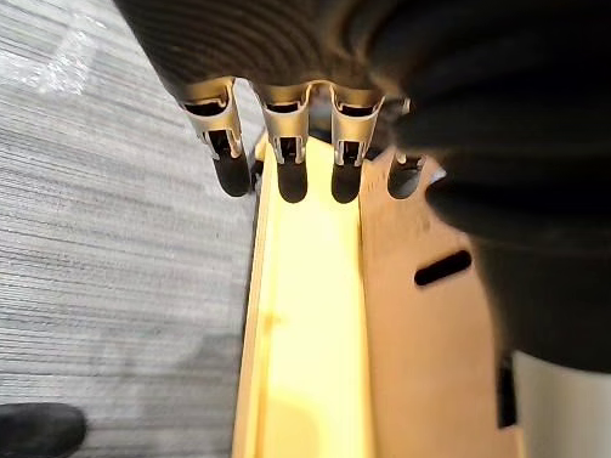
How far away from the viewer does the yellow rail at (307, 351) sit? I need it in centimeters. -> 44.1
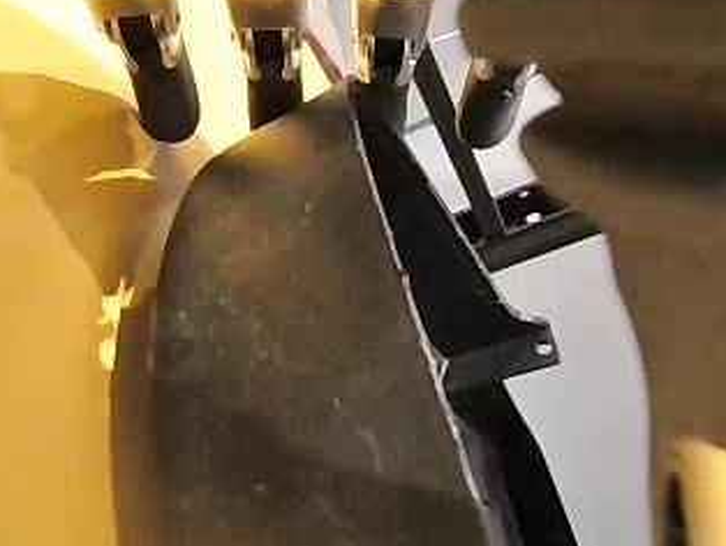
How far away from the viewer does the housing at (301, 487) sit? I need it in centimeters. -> 9.7
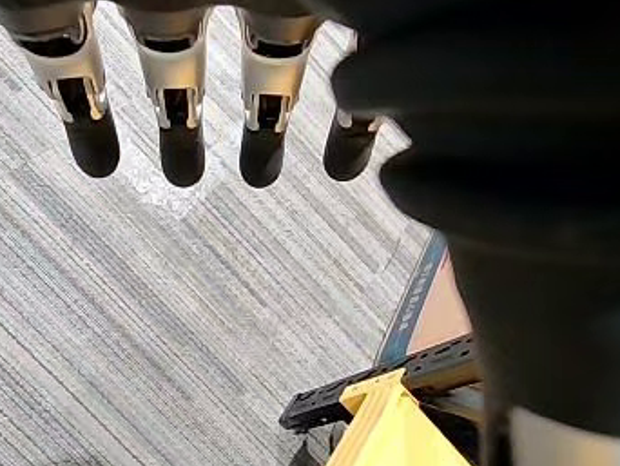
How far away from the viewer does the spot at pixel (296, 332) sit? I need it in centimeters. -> 77.7
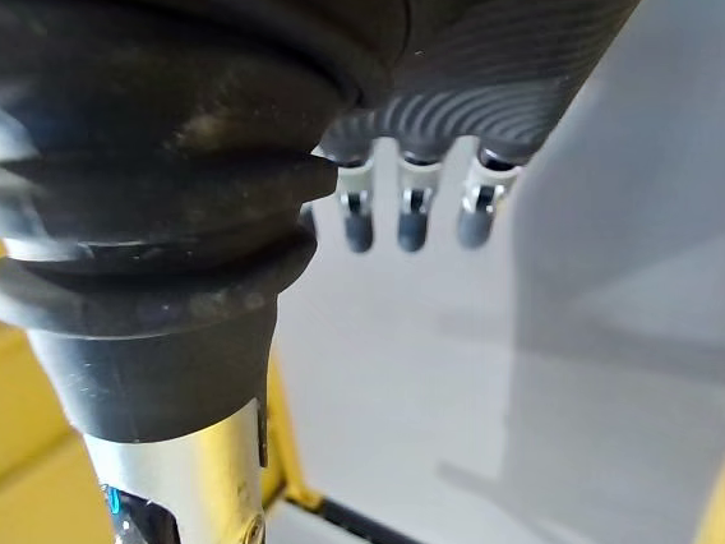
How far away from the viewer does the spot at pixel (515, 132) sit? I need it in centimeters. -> 11.1
